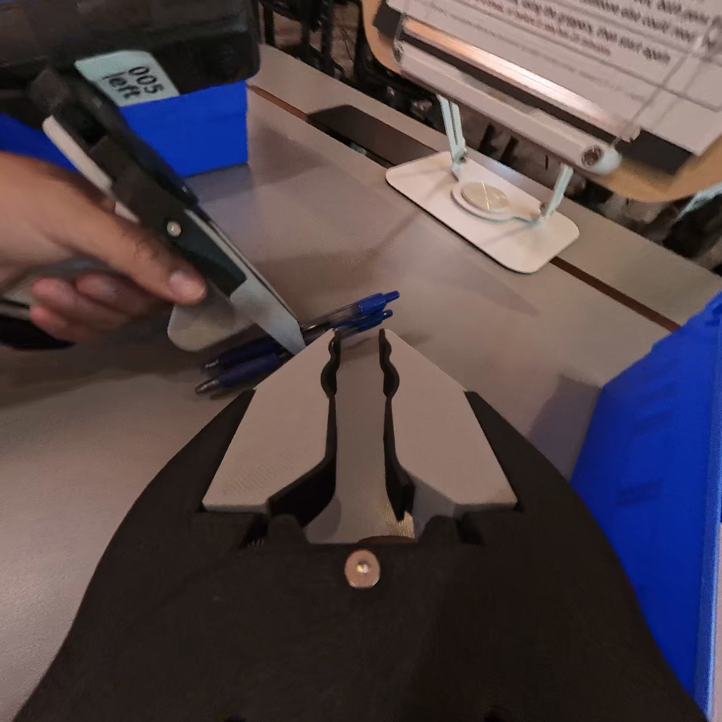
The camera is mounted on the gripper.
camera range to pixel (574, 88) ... 21.5 centimeters
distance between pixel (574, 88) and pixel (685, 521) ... 27.5 centimeters
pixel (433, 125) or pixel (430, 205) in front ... Pixel (430, 205)
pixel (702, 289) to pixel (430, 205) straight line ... 34.6 centimeters
